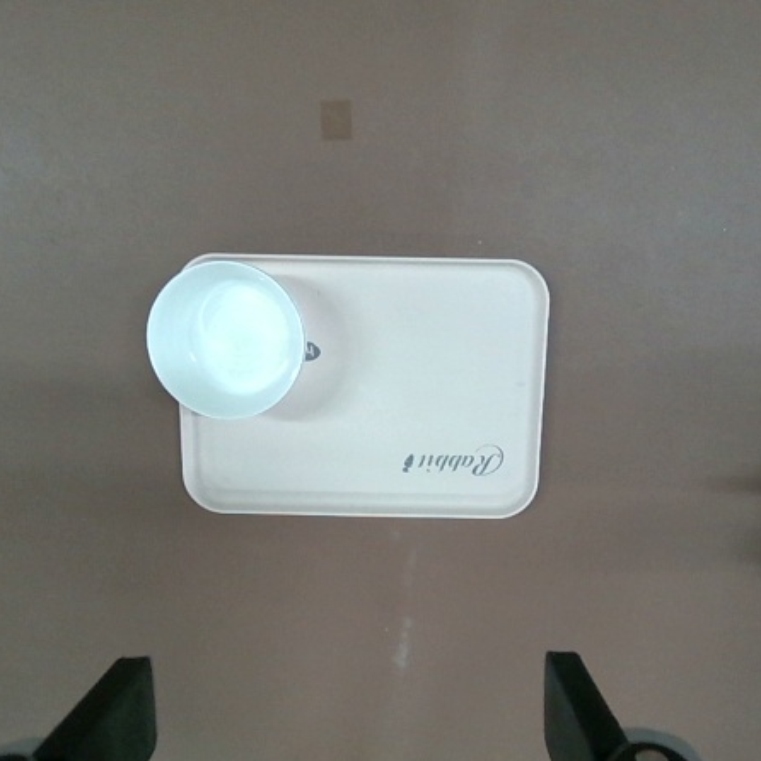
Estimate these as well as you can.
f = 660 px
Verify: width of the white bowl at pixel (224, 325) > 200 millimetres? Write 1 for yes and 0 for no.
0
